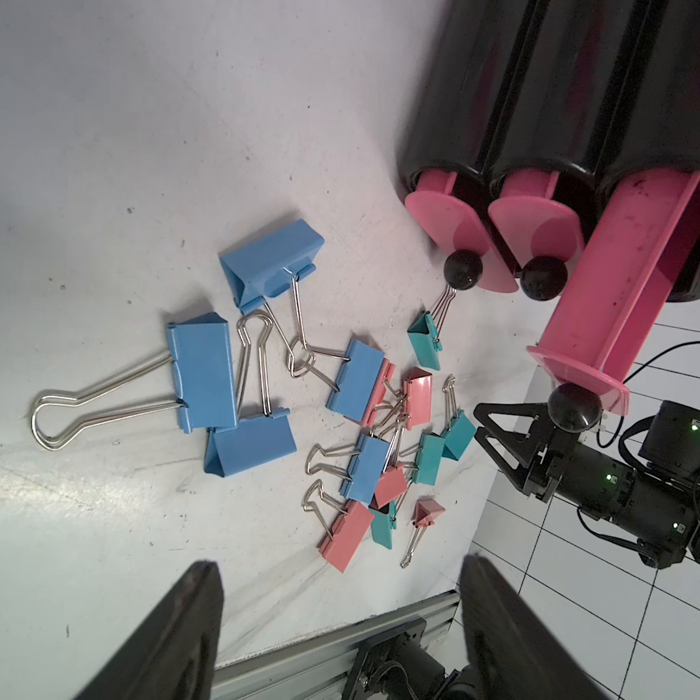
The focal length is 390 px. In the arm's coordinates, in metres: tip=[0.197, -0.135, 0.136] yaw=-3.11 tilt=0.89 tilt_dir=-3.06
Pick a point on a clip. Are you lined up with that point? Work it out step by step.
Clip: at (265, 263)
Spot straight below the gripper: (106, 401)
Offset right in the picture ≈ 0.078 m
Offset up in the picture ≈ 0.043 m
Picture right, in the arm's axes = (cos(yaw), sin(yaw)) = (cos(-3.11), sin(-3.11)) = (-1.000, -0.032)
Picture up, in the arm's axes = (-sin(yaw), cos(yaw)) = (0.032, -1.000)
Move = offset right × picture right + offset up × picture up = 0.078 × (-1.000, -0.032) + 0.043 × (0.032, -1.000) = (-0.077, -0.045) m
New position = tip + move = (0.197, -0.135) + (-0.077, -0.045) = (0.120, -0.180) m
Distance to move = √((-0.077)² + (-0.045)²) = 0.089 m
Lined up (within 0.02 m)? 0.089 ≥ 0.02, so no
